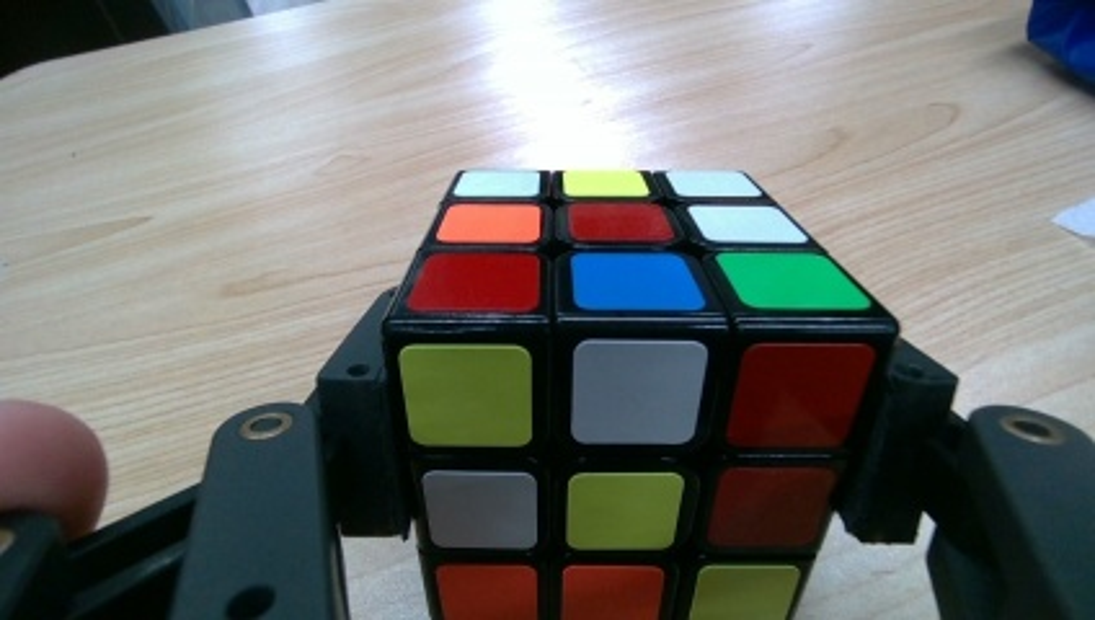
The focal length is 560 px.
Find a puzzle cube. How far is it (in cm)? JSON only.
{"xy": [634, 388], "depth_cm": 6.0}
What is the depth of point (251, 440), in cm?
6.5
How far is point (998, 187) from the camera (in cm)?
16.9
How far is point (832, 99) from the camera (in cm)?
20.9
